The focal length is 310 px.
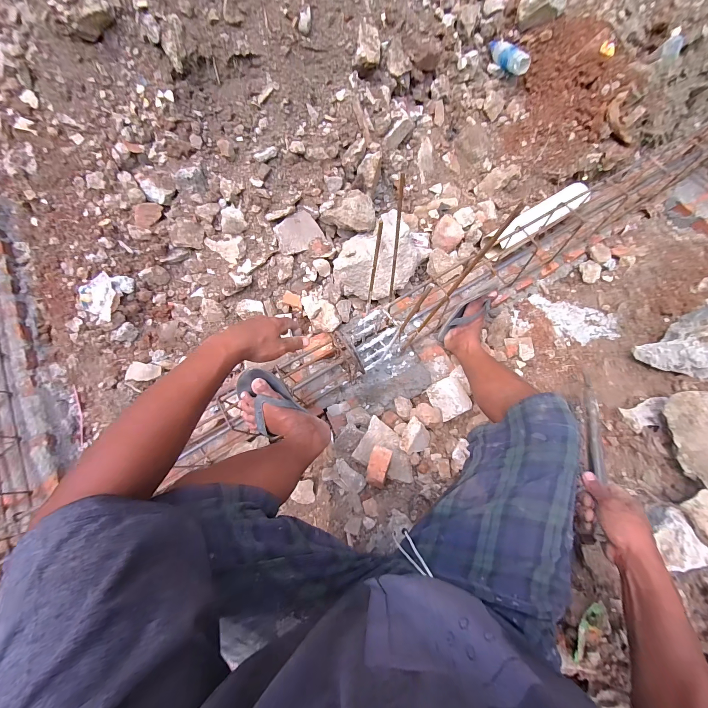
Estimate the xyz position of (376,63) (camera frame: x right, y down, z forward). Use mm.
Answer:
(64, -828, 882)

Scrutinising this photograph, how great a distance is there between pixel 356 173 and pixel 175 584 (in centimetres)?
97.8

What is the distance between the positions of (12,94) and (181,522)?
1.205 meters

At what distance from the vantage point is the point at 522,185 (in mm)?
1064

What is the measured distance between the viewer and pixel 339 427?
0.865 metres

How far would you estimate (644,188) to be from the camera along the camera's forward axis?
1011 millimetres

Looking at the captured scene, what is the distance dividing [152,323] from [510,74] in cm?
141.9

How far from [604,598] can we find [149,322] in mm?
1193

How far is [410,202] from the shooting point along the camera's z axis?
3.334ft

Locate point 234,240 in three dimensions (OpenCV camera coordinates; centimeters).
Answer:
(-34.3, -32.3, 88.3)

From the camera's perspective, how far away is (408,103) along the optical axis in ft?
3.272

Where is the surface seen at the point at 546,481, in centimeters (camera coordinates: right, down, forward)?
(30.3, 20.1, 49.0)

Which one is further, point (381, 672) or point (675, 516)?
point (675, 516)

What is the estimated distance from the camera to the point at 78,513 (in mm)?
246

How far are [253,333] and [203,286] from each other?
58.0 cm

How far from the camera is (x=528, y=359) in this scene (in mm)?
901

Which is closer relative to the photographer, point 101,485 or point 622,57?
point 101,485

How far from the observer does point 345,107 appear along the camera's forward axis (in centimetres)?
86.9

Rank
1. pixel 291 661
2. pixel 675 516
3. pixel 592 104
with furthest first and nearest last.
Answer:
1. pixel 592 104
2. pixel 675 516
3. pixel 291 661

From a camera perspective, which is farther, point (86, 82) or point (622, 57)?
point (622, 57)

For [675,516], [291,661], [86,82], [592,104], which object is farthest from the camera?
[592,104]

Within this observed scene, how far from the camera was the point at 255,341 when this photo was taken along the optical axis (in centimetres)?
44.7

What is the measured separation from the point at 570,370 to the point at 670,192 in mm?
789
